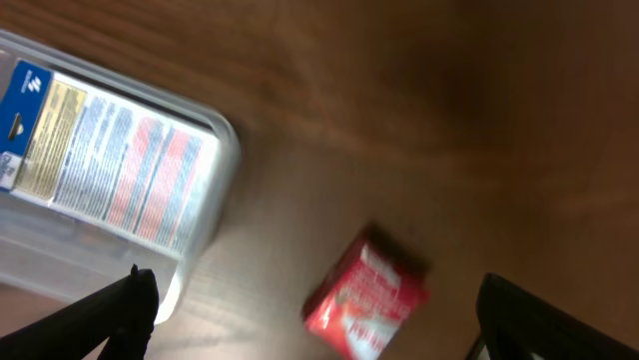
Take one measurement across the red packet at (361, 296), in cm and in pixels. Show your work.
Real size ~ 6.9 cm
Edges: (330, 272), (400, 326)
Size in the image = sqrt((400 - 330)**2 + (326 - 272)**2) = 88 px
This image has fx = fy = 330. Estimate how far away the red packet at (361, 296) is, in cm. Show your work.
Depth = focal length * real size / size in the image = 330 * 6.9 / 88 = 25.9 cm
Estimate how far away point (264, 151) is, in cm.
28.0
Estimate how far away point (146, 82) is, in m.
0.274
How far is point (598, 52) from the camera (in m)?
0.274
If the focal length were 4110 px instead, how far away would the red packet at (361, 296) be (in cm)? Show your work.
Depth = focal length * real size / size in the image = 4110 * 6.9 / 88 = 322.3 cm
